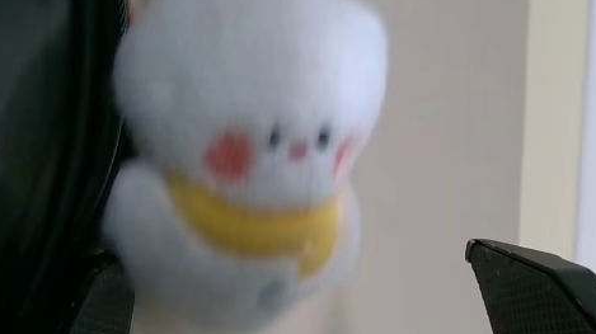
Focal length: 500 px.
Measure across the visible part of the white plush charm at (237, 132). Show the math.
Actual size ≈ 4.4 cm
Opposite edges: (121, 113), (358, 153)
Apparent size = √((358 - 121)² + (153 - 113)²) = 240 px
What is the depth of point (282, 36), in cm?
8.2
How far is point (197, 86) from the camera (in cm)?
8.2
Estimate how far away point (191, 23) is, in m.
0.08
